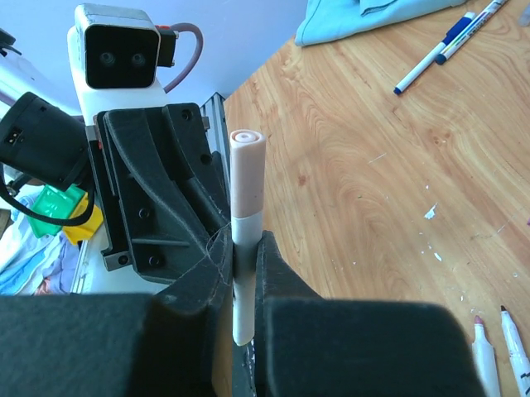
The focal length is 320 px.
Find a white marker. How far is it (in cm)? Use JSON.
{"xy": [247, 144], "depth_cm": 10.0}
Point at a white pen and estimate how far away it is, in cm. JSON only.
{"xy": [516, 347], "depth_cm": 21.2}
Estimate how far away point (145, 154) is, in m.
0.177
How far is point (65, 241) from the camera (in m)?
0.979
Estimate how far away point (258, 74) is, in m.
0.656
